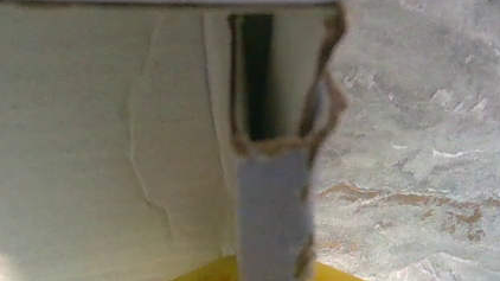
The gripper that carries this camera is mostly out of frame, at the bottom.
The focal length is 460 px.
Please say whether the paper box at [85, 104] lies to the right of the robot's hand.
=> no
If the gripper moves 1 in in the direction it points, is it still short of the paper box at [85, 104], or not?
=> no
